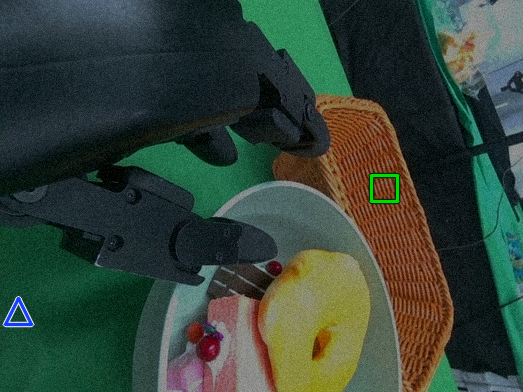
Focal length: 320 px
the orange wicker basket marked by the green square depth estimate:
42.8 centimetres
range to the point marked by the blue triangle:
17.4 centimetres
